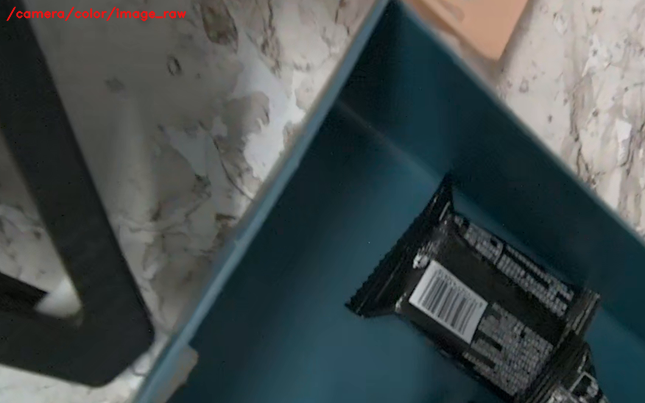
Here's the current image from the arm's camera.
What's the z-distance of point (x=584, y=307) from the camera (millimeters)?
Its depth is about 174 mm.
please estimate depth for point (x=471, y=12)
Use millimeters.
174 mm or so.
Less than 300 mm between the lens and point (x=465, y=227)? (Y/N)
Y
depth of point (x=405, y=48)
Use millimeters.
It's 130 mm away.
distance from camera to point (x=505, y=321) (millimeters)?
Its depth is about 163 mm.
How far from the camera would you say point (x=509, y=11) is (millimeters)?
That's 169 mm.
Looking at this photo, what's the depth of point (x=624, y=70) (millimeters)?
The depth is 206 mm.
